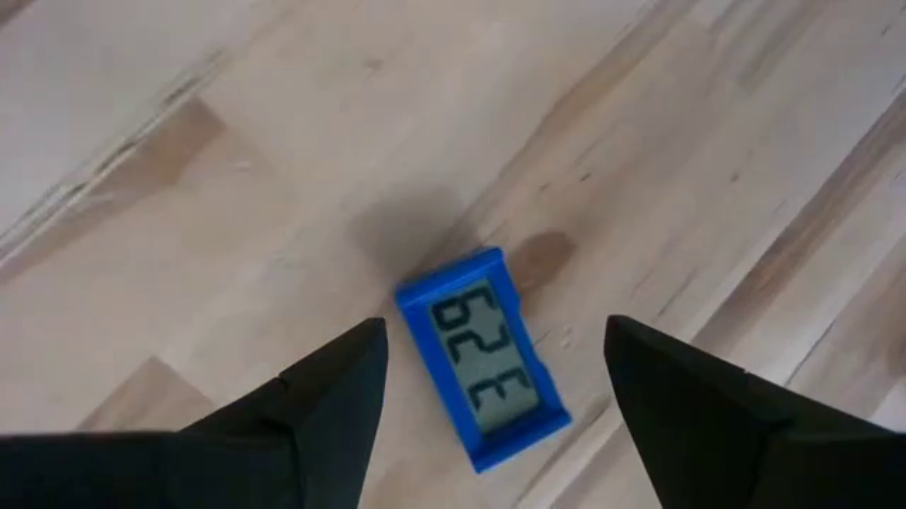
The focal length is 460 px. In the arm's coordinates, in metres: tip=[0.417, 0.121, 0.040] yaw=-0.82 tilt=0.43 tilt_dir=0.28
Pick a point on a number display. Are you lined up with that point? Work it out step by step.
Number display: at (482, 358)
Going straight down, the gripper lands at: (475, 317)
Offset right in the picture ≈ 0.002 m
Offset up in the picture ≈ -0.013 m
Picture right, in the arm's axes = (cos(yaw), sin(yaw)) = (cos(-0.82), sin(-0.82)) = (0.682, -0.731)
Picture up, in the arm's axes = (-sin(yaw), cos(yaw)) = (0.731, 0.682)
Move = offset right · picture right + offset up · picture up = 0.002 · (0.682, -0.731) + (-0.013) · (0.731, 0.682) = (-0.008, -0.010) m
Goal = tip + move = (0.417, 0.121) + (-0.008, -0.010) = (0.409, 0.111) m
Length of the move = √((-0.008)² + (-0.010)²) = 0.013 m
Lined up (within 0.02 m)? 0.013 < 0.02, so yes
